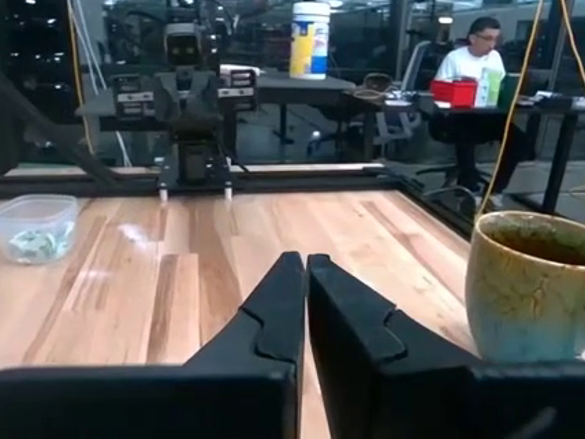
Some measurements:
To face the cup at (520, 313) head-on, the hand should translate 17.3 cm to the right and 13.7 cm down.
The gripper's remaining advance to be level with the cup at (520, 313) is 17.4 cm.
